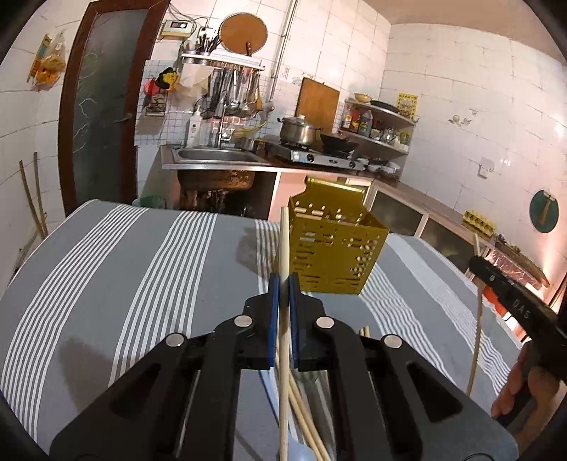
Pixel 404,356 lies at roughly 0.05 m from the camera.
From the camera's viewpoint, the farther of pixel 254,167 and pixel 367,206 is pixel 367,206.
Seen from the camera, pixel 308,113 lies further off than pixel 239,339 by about 1.64 m.
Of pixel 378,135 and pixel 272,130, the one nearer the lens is pixel 272,130.
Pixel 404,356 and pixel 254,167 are 1.10 m apart.
